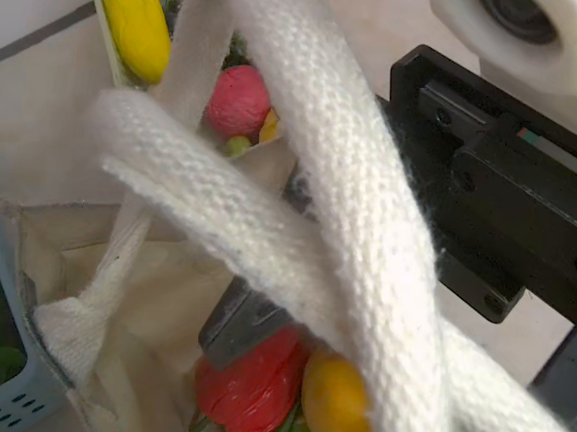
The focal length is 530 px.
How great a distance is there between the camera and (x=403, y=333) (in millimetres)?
78

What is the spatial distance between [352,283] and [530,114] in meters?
0.088

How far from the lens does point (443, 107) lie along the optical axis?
154 mm

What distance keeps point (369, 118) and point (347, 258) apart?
21mm

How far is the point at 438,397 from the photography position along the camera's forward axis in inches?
3.13

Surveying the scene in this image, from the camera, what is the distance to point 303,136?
3.29 inches

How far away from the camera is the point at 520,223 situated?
135 mm

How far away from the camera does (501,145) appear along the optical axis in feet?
0.438

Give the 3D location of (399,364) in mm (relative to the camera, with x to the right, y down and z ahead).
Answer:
(17, 21, 78)

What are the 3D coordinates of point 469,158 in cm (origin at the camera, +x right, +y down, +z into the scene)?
(5.0, -1.5, 13.6)

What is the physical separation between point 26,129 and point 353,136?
0.566 meters

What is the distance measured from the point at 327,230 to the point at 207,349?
0.074 metres

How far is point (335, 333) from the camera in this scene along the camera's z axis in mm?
86

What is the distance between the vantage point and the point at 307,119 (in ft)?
0.271

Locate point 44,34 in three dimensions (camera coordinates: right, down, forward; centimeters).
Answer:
(-26.8, -19.8, 68.1)

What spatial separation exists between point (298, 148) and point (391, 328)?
3.0cm

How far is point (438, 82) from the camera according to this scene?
15.6cm
